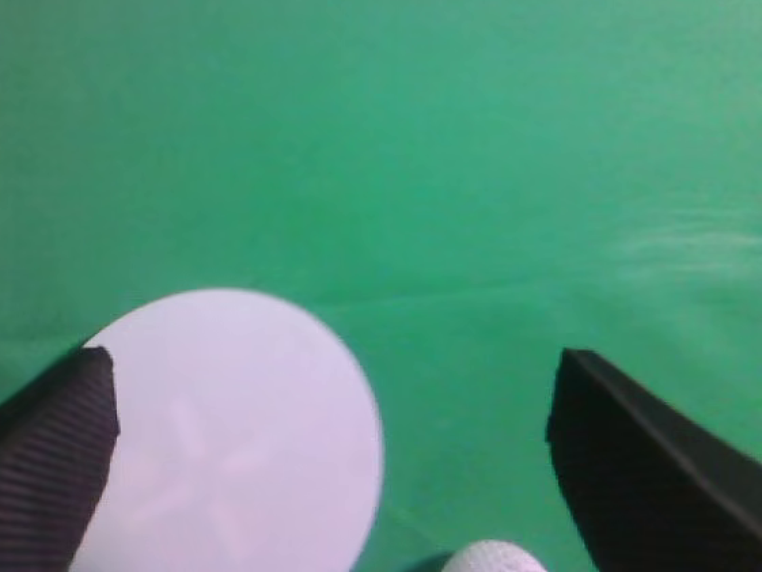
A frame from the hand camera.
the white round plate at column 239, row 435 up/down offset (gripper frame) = down: 3 in
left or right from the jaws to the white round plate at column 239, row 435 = left
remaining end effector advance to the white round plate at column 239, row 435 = 3 in
